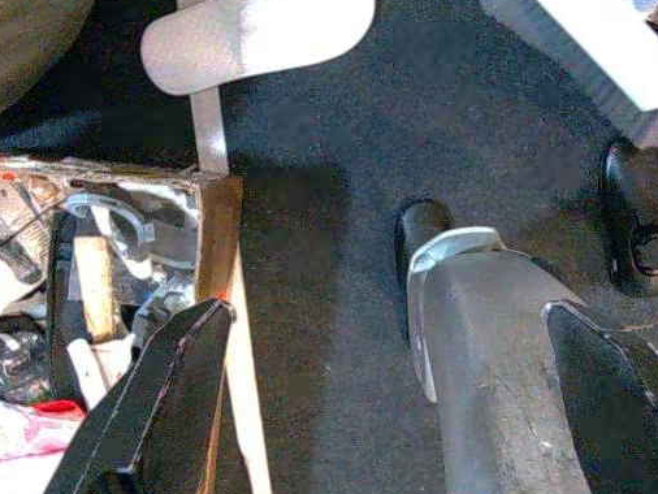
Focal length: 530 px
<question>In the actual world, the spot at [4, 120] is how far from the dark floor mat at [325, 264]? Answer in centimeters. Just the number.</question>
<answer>40.2</answer>
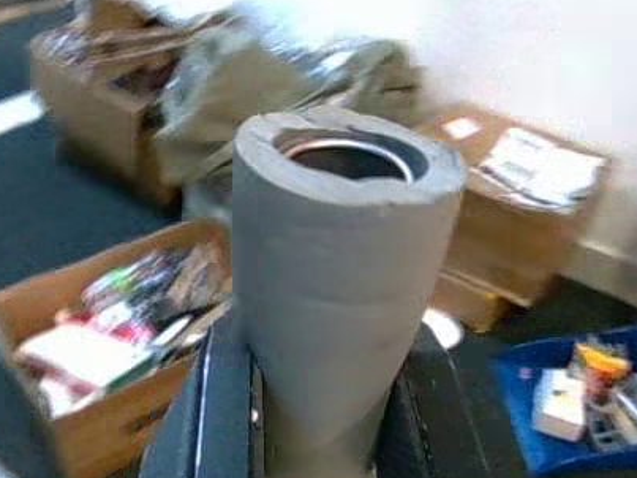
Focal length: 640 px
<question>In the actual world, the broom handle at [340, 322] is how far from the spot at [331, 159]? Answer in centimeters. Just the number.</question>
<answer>2.1</answer>
